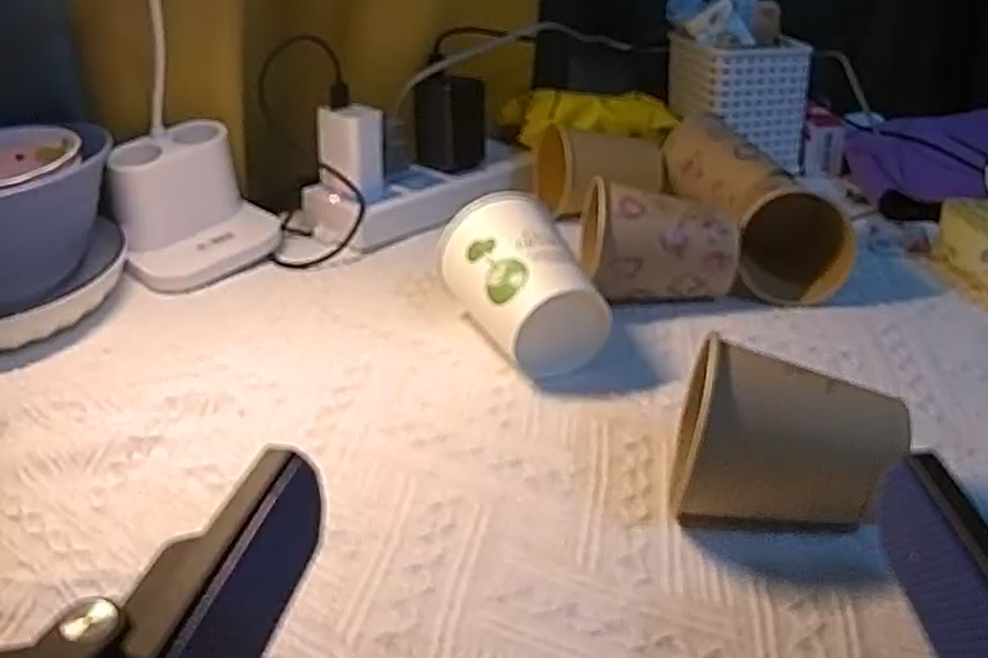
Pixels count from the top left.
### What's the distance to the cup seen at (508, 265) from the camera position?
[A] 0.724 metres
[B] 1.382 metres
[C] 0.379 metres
[C] 0.379 metres

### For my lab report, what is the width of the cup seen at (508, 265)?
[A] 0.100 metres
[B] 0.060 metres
[B] 0.060 metres

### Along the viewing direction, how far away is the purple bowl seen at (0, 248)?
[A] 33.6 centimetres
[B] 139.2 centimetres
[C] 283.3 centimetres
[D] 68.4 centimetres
[A] 33.6 centimetres

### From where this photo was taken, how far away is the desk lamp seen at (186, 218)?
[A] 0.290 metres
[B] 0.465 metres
[B] 0.465 metres

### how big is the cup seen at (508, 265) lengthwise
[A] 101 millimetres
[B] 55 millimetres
[A] 101 millimetres

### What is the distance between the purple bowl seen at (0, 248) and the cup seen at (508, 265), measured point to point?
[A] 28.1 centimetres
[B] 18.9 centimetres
[A] 28.1 centimetres

